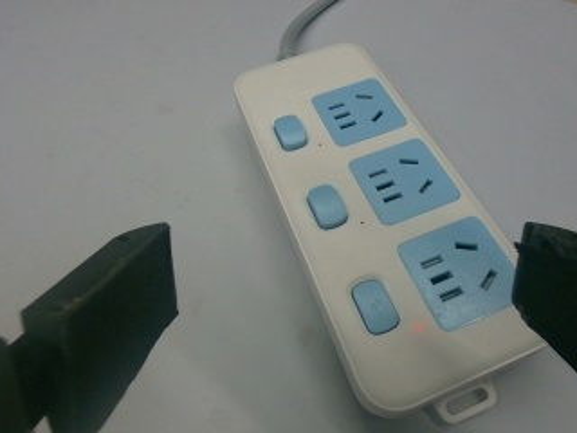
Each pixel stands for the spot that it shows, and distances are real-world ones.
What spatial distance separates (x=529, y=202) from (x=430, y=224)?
0.07 metres

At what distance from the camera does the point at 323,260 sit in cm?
14.0

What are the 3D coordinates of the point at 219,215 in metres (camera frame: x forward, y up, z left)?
(0.190, 0.000, 0.033)

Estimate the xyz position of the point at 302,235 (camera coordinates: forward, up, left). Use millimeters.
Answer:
(147, -7, -5)

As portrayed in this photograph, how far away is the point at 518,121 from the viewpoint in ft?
0.66

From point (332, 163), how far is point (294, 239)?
37 millimetres

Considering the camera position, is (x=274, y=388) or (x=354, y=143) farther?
(x=354, y=143)

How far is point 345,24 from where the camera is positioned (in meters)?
0.26

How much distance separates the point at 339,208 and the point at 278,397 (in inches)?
2.90

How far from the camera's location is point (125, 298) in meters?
0.08

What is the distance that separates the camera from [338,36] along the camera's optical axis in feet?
0.83

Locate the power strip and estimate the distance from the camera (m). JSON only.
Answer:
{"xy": [379, 224], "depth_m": 0.145}

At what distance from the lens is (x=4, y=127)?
23.9 centimetres

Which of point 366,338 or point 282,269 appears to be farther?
point 282,269

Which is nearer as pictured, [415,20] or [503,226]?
[503,226]

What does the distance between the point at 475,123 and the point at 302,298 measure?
0.13m

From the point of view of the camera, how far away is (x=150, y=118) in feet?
0.76

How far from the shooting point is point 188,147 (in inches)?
8.49
